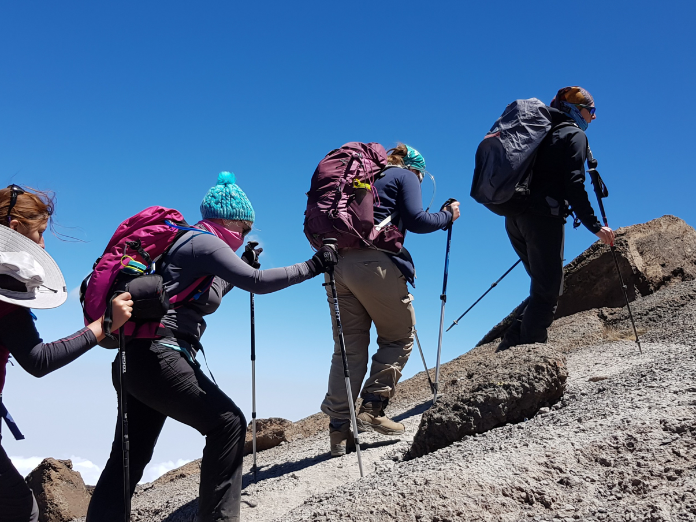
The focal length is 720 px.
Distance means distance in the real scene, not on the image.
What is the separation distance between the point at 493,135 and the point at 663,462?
3910mm

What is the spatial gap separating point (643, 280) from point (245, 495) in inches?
293

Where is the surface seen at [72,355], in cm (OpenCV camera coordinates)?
(-126, 43, 331)

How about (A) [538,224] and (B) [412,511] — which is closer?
(B) [412,511]

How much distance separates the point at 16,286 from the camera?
331 centimetres

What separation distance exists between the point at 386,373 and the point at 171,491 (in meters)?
2.79

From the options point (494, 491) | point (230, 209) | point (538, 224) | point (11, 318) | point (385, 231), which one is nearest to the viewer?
point (11, 318)

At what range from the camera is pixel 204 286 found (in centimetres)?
436

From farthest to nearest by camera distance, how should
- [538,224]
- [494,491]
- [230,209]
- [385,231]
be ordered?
[538,224]
[385,231]
[230,209]
[494,491]

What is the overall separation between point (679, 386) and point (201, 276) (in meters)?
3.09

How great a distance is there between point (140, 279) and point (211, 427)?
0.98 meters

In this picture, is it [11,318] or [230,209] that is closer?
[11,318]

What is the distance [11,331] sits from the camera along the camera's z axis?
322 cm

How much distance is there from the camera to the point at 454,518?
3.72 m

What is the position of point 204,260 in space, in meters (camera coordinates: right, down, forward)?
(-0.82, 0.00, 4.14)

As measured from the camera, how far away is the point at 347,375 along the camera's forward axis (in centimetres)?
533

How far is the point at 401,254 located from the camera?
581 cm

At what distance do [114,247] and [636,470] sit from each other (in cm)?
314

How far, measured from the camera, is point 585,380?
6.14 metres

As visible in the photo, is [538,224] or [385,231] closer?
[385,231]

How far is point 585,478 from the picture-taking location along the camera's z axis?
12.6ft

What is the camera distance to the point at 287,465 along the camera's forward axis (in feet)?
20.7

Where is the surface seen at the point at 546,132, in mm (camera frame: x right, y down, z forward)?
(1875, -1213, 6857)
